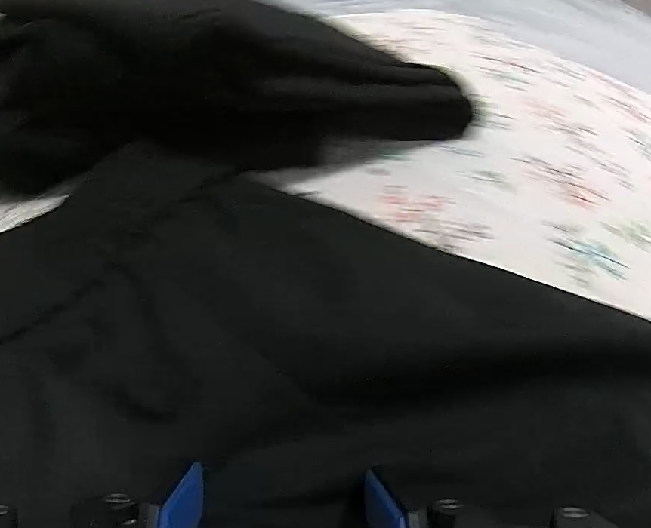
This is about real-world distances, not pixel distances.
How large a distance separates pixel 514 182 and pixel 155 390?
8.38 inches

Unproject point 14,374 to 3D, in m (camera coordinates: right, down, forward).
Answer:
(-0.082, 0.027, 0.133)

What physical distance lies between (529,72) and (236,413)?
1.318 ft

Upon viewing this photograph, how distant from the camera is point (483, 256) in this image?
0.749ft

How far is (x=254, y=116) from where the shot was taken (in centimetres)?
23.1

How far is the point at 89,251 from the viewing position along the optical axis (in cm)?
17.0

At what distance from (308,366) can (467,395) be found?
4.6 centimetres

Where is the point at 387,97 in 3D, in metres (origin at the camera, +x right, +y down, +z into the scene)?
(0.030, -0.079, 0.260)

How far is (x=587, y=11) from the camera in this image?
0.790 metres

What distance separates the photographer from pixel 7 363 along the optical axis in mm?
134

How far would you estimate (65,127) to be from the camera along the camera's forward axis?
0.207m

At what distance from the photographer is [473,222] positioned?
0.809ft

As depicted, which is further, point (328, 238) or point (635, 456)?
point (328, 238)

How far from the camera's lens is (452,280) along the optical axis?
0.180 m

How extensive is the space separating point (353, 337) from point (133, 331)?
0.062 metres

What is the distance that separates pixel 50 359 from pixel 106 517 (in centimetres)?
6.5

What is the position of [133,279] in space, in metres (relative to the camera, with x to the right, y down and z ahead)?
(-0.058, 0.004, 0.166)

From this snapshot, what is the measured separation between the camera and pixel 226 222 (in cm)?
19.1

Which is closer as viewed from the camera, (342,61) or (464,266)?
(464,266)

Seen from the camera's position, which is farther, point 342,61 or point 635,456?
point 342,61

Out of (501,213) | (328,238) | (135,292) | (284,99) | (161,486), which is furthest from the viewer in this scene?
(501,213)

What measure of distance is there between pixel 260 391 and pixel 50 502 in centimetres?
6.1

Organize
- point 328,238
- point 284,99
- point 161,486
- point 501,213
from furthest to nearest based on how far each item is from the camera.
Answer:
point 501,213 > point 284,99 > point 328,238 > point 161,486
